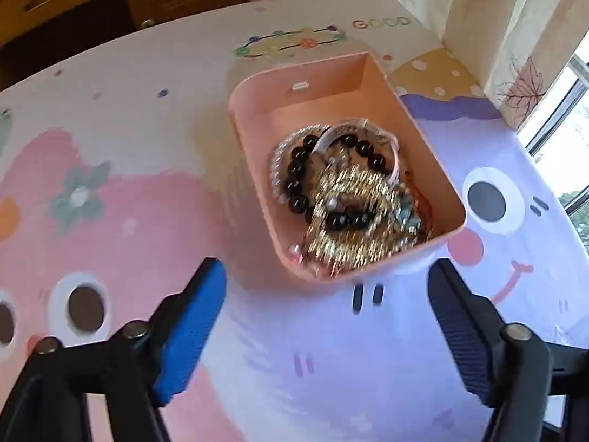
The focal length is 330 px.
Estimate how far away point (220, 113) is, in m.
0.300
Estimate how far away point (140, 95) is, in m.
0.308
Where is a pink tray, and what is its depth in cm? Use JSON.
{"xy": [275, 102], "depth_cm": 29.3}
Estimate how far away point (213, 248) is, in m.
0.234
